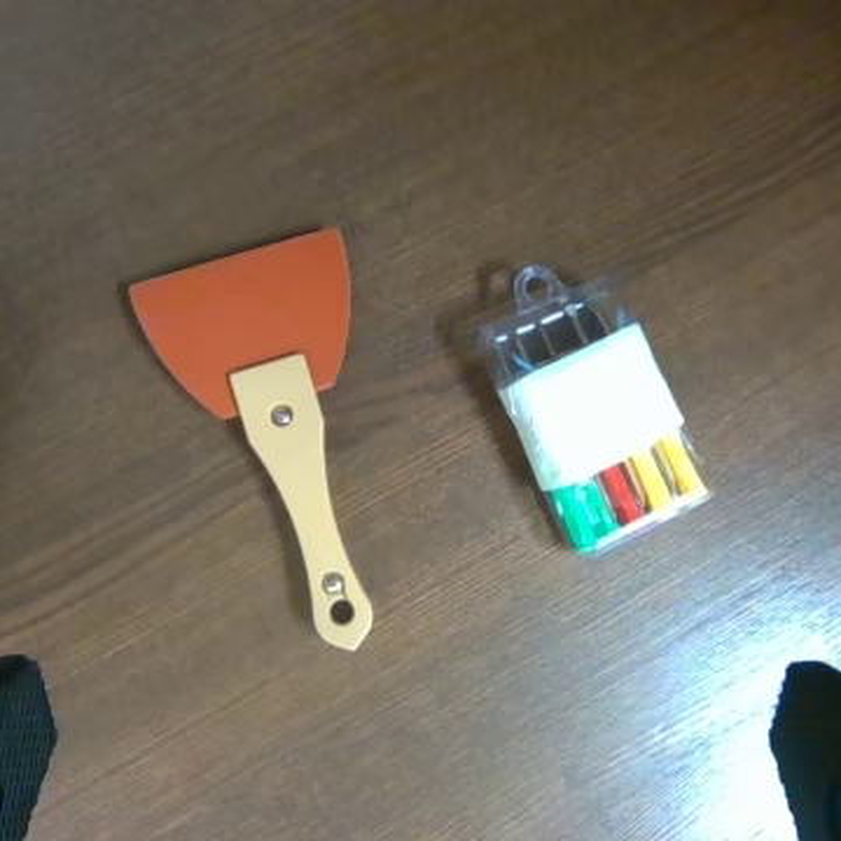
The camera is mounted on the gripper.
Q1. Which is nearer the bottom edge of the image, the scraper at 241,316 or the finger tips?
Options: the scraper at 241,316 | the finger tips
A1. the finger tips

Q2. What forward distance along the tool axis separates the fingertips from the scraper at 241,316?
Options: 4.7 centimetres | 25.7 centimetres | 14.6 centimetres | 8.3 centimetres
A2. 25.7 centimetres

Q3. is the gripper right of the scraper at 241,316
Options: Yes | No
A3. Yes

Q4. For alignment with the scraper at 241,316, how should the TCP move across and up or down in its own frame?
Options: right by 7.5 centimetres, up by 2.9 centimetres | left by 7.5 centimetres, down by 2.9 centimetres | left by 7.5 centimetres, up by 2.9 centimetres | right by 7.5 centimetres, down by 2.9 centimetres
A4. left by 7.5 centimetres, down by 2.9 centimetres

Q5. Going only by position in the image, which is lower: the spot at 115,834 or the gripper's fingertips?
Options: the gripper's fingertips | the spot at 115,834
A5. the spot at 115,834

